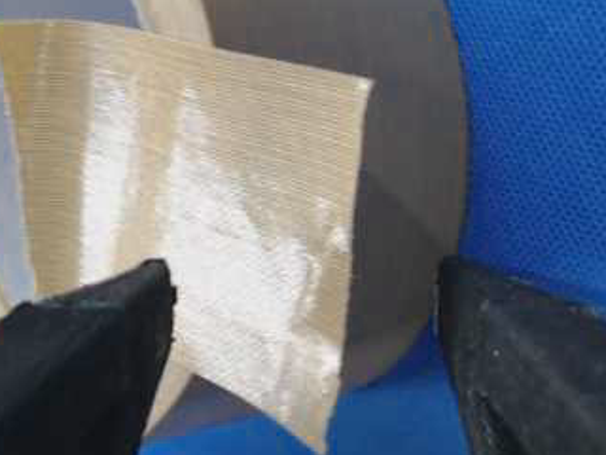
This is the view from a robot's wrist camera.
Input: What's the as-the-crow-flies distance from point (237, 344) to point (305, 408)? [millimeters]
Output: Just about 13 mm.
Input: Report the depth value at the tape at (203, 224). [millimeters]
Write "None" for anything that's not in the picture.
Output: It's 152 mm away.
Input: What distance is point (188, 152) from the camera at? [millimeters]
Output: Point (188, 152) sits about 152 mm away.
